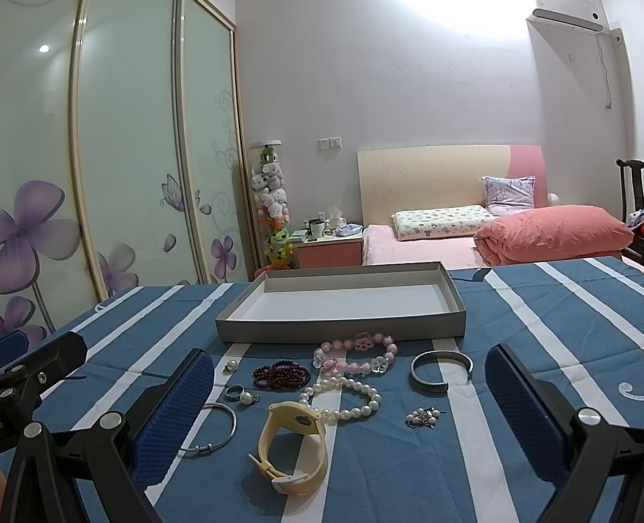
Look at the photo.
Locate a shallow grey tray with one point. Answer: (346, 328)
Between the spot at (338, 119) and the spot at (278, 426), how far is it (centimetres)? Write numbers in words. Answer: Two hundred thirty-nine centimetres
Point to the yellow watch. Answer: (293, 447)
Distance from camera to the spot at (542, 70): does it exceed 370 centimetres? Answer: No
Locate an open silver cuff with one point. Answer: (441, 370)
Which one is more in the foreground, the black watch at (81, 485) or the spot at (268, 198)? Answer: Not in this picture
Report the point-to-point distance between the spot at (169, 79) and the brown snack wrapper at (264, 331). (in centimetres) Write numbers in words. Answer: Not in this picture
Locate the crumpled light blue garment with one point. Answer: Not in view
